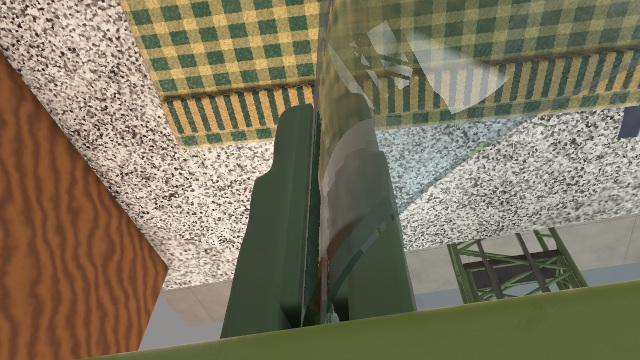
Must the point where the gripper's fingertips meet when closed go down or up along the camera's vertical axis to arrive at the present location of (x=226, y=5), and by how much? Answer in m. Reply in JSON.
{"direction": "up", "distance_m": 0.192}

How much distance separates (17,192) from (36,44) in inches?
9.31

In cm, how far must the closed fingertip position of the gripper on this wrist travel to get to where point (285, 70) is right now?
45.1

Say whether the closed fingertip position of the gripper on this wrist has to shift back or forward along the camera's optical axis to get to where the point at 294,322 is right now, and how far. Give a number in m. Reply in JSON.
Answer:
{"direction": "back", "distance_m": 0.071}

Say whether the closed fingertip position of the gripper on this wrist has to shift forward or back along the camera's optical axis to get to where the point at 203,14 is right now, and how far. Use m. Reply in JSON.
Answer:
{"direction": "forward", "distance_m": 0.385}

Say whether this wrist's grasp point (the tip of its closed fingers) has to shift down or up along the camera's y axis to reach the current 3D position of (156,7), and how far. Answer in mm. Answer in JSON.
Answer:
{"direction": "up", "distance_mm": 191}

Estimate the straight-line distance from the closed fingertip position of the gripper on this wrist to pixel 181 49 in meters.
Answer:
0.480

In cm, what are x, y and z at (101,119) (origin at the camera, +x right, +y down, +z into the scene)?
(-39.3, -10.9, 74.7)

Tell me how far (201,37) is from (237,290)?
0.536 meters

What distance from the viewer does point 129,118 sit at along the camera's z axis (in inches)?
29.31

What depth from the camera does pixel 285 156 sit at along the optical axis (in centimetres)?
10.4

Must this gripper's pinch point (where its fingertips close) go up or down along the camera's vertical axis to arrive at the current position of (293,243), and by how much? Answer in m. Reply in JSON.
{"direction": "down", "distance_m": 0.039}

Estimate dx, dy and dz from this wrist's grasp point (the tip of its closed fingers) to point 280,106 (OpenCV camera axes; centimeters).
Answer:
(-6.0, -7.9, 45.2)

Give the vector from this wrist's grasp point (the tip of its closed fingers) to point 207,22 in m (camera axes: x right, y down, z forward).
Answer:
(-0.148, -0.176, 0.391)

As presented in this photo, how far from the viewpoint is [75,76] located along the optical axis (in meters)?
0.695

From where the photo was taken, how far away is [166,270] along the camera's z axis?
3.266 feet

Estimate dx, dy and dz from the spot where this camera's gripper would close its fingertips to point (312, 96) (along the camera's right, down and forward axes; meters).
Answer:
(-0.014, -0.091, 0.441)

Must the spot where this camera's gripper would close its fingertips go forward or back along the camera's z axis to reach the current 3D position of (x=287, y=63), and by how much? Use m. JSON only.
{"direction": "forward", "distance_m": 0.424}

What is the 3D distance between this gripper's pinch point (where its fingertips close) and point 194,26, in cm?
46.2

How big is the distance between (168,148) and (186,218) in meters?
0.184
